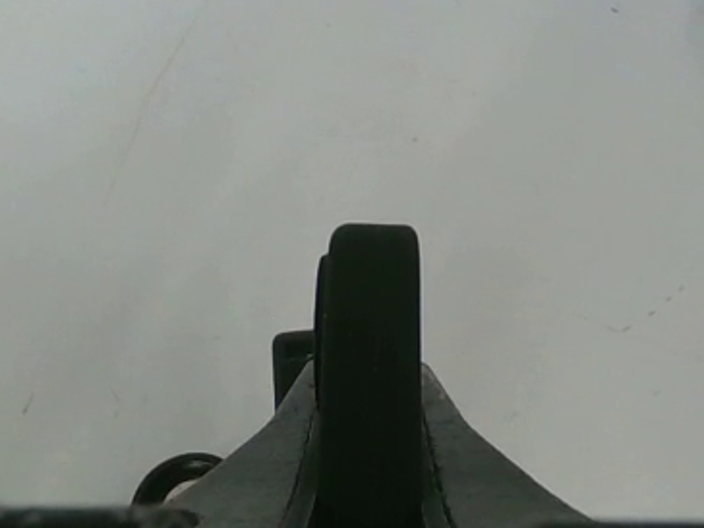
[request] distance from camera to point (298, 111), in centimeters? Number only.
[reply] 46.1
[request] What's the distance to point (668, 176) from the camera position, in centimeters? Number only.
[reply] 47.0
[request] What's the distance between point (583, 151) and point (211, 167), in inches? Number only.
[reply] 9.0
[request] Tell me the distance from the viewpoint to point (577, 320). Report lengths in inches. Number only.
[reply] 16.2
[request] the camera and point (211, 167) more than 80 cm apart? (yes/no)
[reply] no
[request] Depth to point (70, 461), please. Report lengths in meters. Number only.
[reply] 0.343
